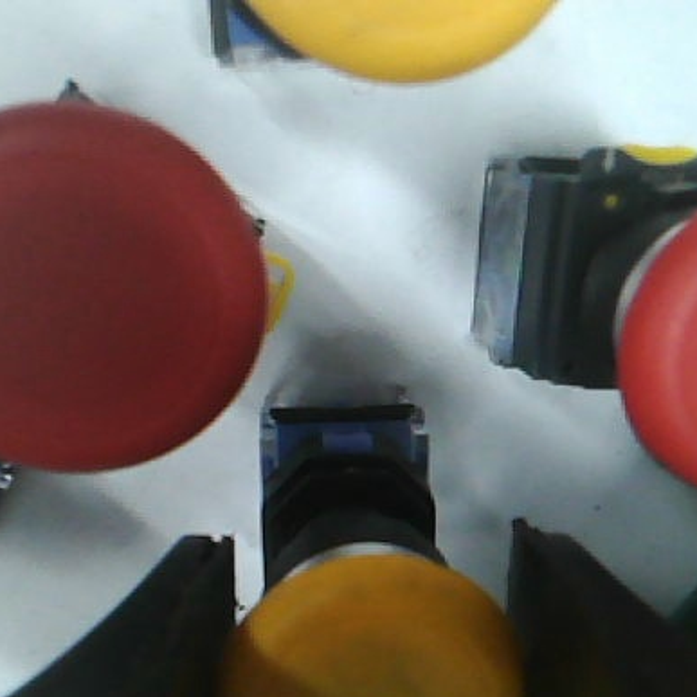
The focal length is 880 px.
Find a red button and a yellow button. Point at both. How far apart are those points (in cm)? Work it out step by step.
Red button: pixel (69, 278), depth ≈ 8.7 cm
Yellow button: pixel (373, 679), depth ≈ 10.1 cm
Offset across the image ≈ 5.3 cm
Depth offset = 10.1 - 8.7 = 1.4 cm
Straight-line distance = √(offset across the image² + depth offset²) = √(5.3² + 1.4²) = 5.5 cm
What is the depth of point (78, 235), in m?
0.09
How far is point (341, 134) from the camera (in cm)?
15.9
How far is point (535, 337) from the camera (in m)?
0.14
